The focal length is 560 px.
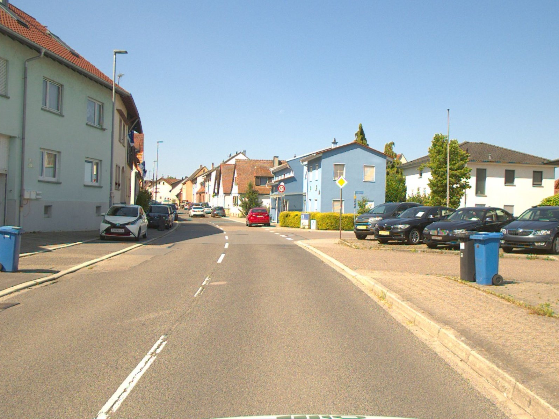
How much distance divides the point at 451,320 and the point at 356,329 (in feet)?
3.91

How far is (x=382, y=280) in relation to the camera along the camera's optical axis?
426 inches

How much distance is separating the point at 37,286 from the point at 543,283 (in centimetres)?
973

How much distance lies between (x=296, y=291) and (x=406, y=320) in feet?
9.53

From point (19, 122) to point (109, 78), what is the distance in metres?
9.81

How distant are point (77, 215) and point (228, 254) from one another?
39.2 ft

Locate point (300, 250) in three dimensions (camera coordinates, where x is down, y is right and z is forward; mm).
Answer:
(1379, 747, 20045)

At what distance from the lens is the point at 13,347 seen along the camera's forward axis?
631 cm

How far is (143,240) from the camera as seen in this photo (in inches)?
962

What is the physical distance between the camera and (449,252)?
1879 centimetres

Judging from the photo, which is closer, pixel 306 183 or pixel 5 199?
pixel 5 199

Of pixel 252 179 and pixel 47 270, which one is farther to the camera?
pixel 252 179

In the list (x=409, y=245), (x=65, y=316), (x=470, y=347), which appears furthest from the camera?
(x=409, y=245)

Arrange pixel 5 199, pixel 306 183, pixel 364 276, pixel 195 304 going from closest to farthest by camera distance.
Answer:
pixel 195 304, pixel 364 276, pixel 5 199, pixel 306 183

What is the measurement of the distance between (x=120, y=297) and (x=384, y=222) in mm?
13831

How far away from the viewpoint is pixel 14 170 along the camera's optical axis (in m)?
22.0

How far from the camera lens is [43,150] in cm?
2414

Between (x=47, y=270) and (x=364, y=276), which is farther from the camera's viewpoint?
(x=47, y=270)

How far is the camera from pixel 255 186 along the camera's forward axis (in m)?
77.3

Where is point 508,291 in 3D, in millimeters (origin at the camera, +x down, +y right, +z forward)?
(1286, 3764, 9182)

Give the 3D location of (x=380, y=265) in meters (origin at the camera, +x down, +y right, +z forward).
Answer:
(1.38, 2.59, 14.45)

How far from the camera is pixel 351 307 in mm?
8731

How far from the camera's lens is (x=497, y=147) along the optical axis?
50109 mm
